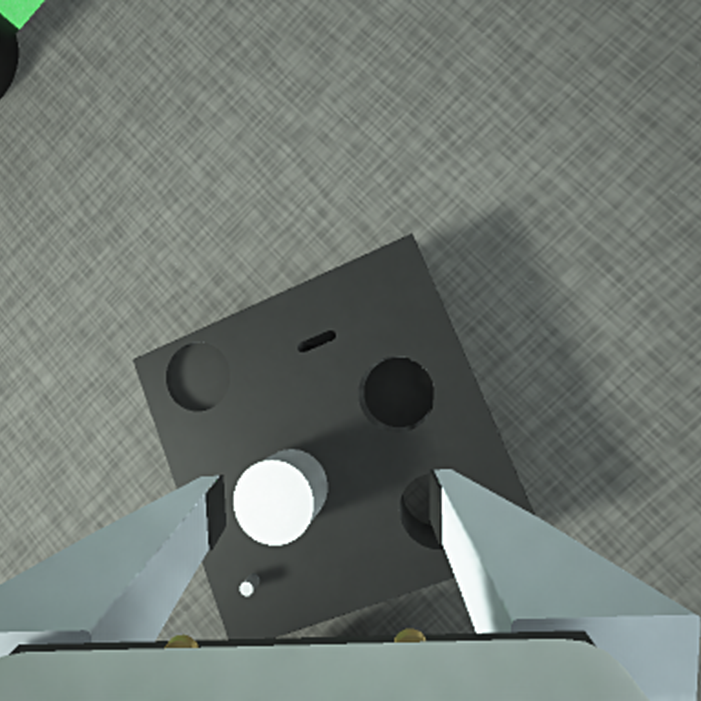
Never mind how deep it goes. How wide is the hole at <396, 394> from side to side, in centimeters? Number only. 4.1
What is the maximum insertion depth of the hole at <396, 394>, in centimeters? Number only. 2.3
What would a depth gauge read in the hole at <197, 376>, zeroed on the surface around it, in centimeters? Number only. 0.5
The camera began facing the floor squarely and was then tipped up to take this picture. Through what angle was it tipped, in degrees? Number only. 10
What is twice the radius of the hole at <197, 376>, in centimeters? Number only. 4.1
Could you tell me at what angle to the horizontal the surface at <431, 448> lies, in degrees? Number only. 0
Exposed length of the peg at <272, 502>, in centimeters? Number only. 3.1
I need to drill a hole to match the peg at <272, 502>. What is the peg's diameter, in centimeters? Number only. 4.0
